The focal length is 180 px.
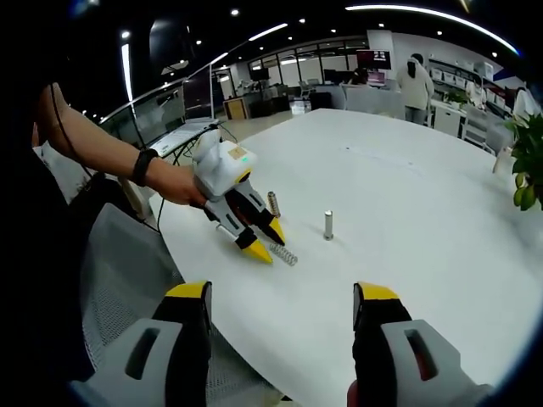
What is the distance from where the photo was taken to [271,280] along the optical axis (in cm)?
25.5

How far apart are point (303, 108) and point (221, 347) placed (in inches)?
213.88

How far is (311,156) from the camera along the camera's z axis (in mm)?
541

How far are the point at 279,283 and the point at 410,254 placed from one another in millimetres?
217

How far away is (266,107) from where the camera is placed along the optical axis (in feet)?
14.85

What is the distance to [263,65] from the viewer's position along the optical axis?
470.1 cm

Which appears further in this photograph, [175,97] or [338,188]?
[175,97]

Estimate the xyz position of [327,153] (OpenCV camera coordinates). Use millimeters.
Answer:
(152, -168, 536)

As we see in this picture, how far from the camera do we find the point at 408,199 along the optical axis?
1.051 feet

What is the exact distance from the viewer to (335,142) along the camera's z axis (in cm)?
59.8

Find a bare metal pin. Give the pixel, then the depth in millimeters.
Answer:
(327, 225), 273 millimeters

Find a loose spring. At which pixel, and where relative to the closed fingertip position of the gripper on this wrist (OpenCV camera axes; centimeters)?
[286,253], offset (0.8, 1.3, 16.1)

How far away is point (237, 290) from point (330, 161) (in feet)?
1.36

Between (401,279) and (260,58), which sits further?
(260,58)

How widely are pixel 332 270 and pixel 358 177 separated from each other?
10.28 inches

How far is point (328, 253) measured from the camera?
0.27 meters

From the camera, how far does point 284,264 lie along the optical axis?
0.27 m

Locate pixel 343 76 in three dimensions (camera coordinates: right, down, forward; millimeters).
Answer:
(1888, -3831, 4003)

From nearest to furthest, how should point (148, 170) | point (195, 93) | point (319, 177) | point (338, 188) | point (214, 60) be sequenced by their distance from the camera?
point (148, 170) → point (338, 188) → point (319, 177) → point (195, 93) → point (214, 60)
